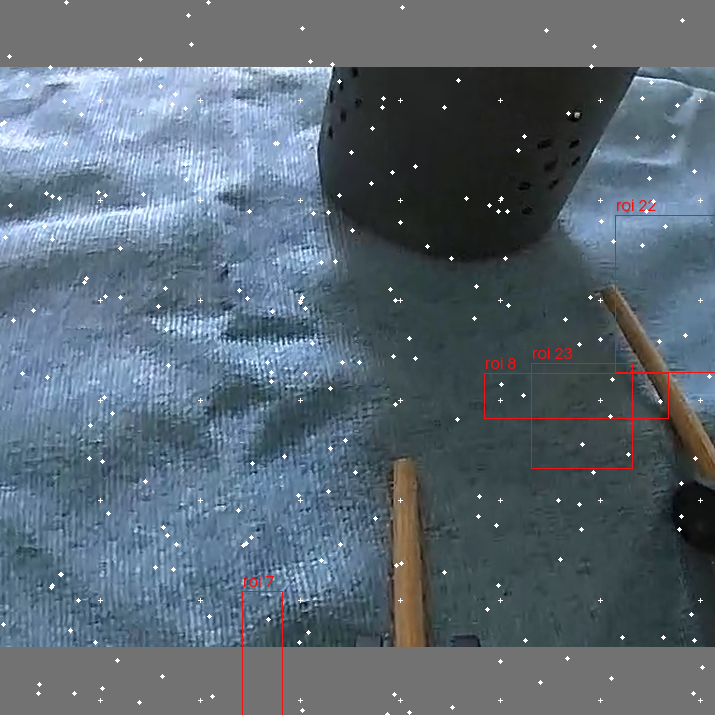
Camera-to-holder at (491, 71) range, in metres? About 0.135 m.
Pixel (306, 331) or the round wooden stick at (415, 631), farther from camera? Pixel (306, 331).
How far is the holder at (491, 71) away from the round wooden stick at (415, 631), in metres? About 0.117 m.
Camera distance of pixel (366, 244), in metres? About 0.183 m.
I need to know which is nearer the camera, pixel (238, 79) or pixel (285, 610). Pixel (285, 610).
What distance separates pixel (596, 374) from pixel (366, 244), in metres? About 0.071 m.
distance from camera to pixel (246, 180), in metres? About 0.189 m.
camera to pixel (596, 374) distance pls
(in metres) About 0.172 m.
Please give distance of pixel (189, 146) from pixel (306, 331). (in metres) About 0.079 m.
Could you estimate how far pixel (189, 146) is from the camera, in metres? About 0.196 m.
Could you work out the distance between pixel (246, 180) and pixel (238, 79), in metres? About 0.056 m.
